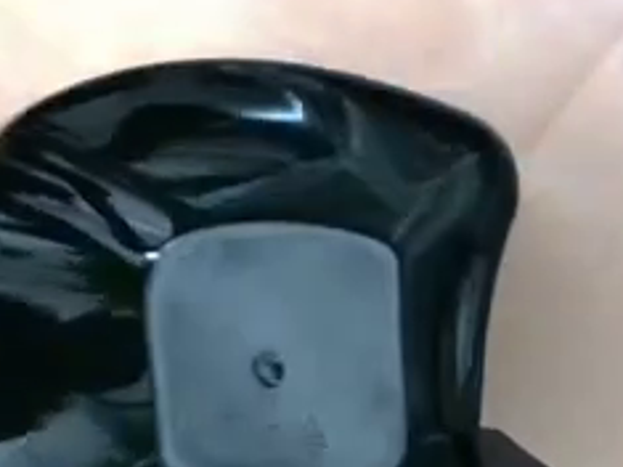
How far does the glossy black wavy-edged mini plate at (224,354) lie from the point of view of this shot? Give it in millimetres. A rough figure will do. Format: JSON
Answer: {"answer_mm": 118}
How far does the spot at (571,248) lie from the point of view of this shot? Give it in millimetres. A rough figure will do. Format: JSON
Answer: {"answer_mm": 124}
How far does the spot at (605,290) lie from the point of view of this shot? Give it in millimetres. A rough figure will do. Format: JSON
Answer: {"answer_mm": 123}
